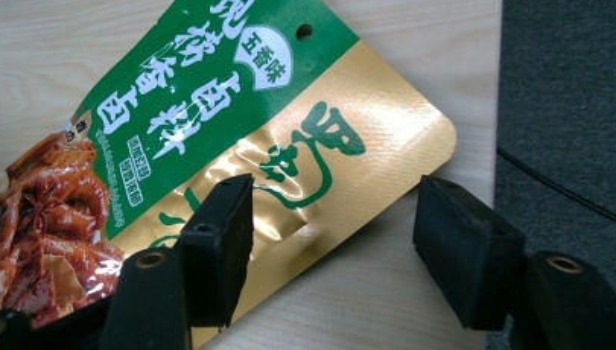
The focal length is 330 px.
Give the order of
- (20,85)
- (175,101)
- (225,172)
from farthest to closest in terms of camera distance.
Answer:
(20,85) → (175,101) → (225,172)

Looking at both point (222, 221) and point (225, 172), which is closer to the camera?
point (222, 221)

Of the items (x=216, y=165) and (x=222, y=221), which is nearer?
(x=222, y=221)

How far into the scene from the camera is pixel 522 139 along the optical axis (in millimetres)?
748

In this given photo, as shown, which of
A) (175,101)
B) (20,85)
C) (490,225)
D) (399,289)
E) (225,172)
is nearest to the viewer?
(490,225)

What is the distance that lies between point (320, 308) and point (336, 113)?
70mm

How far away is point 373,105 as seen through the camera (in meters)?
0.122

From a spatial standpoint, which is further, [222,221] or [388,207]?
[388,207]

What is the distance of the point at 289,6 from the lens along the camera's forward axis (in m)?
0.145

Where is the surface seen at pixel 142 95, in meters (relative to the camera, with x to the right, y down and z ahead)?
(-0.085, -0.041, 0.166)

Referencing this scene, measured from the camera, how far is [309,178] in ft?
0.403

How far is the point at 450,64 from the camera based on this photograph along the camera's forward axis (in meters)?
0.126

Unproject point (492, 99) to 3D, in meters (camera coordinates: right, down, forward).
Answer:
(0.065, -0.027, 0.118)

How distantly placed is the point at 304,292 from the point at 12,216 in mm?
164

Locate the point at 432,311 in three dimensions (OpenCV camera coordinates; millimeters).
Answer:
(40, 43, 105)

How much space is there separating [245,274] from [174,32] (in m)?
0.141

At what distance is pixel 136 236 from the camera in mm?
138

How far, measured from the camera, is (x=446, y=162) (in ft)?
0.379

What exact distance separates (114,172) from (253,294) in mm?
92

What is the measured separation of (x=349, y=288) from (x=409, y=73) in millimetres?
85

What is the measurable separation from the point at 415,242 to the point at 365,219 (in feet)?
0.060

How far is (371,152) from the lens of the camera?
0.118 meters

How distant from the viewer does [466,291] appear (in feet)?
0.238
